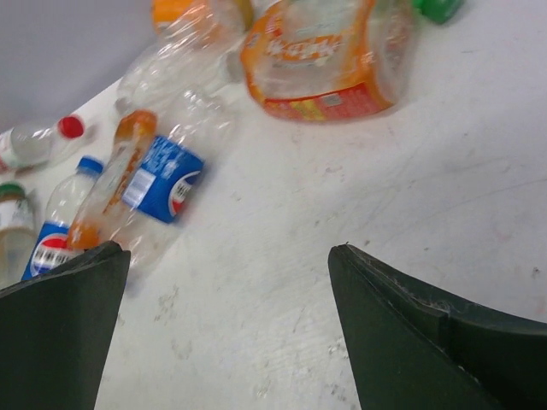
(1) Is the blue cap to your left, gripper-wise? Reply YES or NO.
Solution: YES.
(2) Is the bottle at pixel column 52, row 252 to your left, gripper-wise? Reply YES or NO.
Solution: YES.
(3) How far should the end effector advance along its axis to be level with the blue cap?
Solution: Looks like 0.255m.
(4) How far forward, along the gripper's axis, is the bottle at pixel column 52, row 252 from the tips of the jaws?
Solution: 0.144m more.
